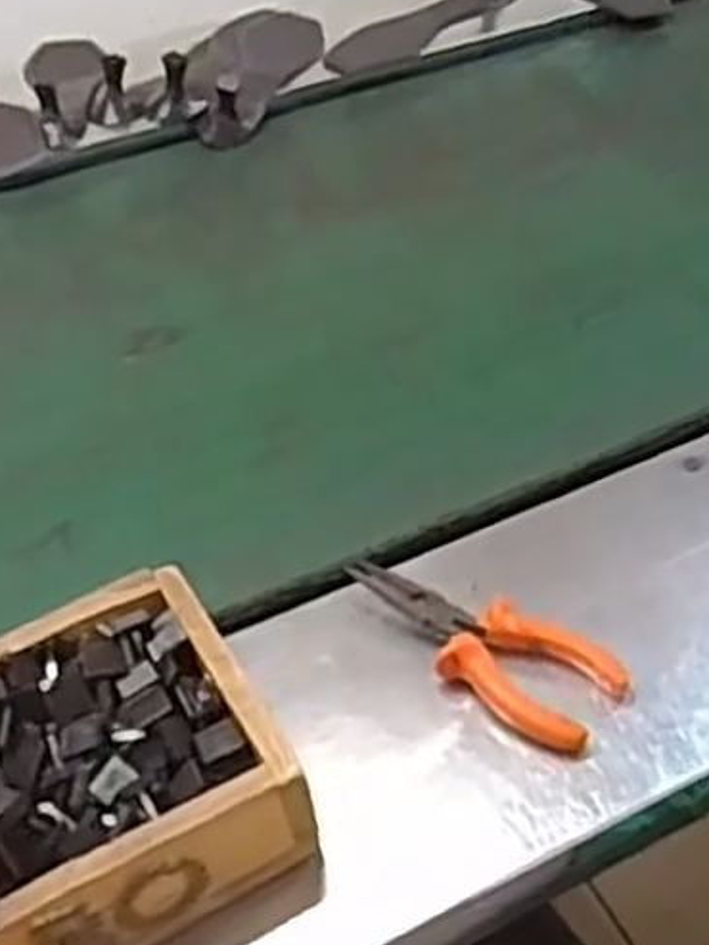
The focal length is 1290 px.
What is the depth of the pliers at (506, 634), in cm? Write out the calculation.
Edges: (375, 563), (616, 700)
Actual span parallel to the image plane ~ 14.0 cm
Apparent span = sqrt((616 - 375)**2 + (700 - 563)**2) = 277 px
Depth = focal length * actual span / apparent span = 1290 * 14.0 / 277 = 65.2 cm
